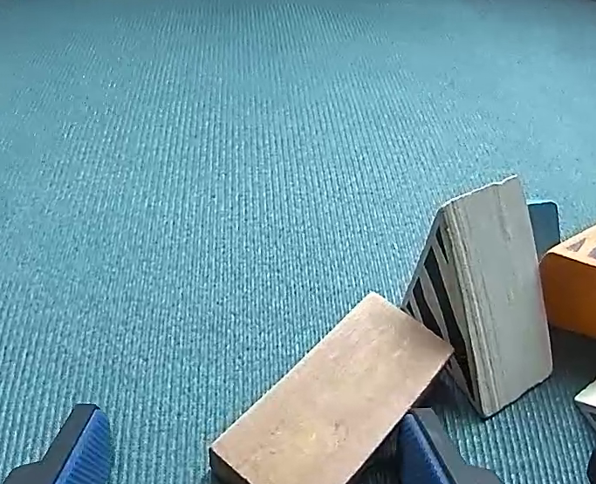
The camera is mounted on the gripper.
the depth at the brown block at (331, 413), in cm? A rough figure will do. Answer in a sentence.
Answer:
The brown block at (331, 413) sits 11 cm from the camera.
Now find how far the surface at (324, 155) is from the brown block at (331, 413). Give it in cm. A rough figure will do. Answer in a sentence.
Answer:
The distance separating the brown block at (331, 413) and the surface at (324, 155) is roughly 11 cm.
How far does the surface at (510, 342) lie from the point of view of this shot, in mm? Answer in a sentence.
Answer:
The z-distance from the camera to the surface at (510, 342) is 132 mm.
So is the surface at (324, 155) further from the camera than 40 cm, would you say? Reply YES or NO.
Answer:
NO
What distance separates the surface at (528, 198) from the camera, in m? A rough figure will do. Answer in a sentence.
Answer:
Looking through the camera, the surface at (528, 198) is about 0.19 m away.
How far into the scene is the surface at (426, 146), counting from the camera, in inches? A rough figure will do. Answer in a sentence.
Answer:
The surface at (426, 146) has a depth from the camera of 8 in.
